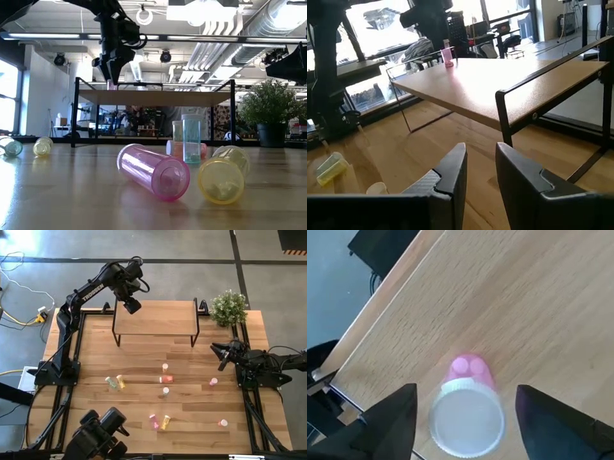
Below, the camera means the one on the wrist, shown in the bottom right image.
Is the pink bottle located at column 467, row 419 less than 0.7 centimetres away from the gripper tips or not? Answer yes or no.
No.
